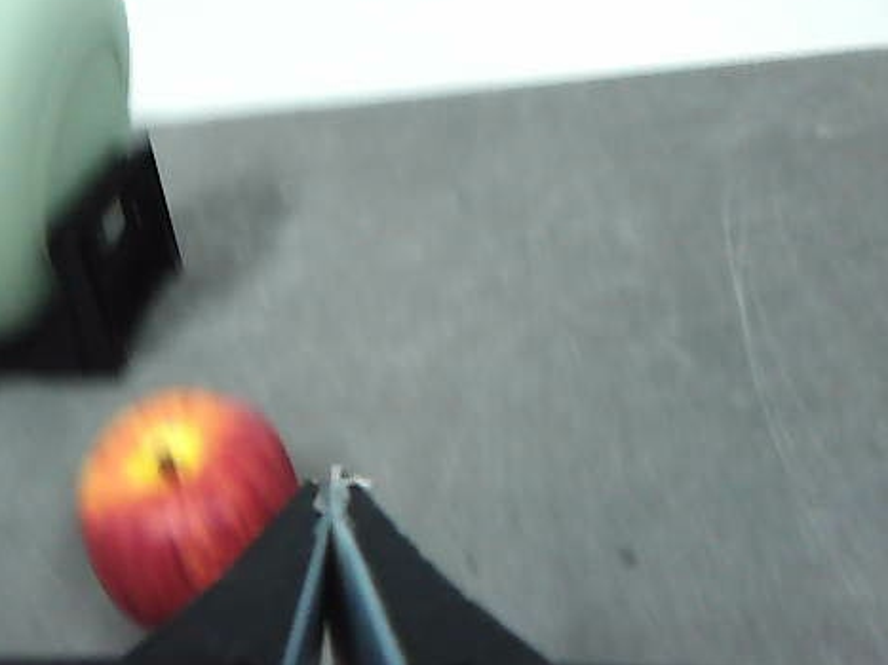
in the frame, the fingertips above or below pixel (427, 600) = above
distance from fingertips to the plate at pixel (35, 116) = 0.274 meters
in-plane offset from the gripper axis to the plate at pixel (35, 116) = 0.123 meters to the left, 0.028 meters up
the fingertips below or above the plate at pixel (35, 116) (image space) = below
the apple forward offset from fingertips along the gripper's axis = 0.113 meters
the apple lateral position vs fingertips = 0.046 meters to the left
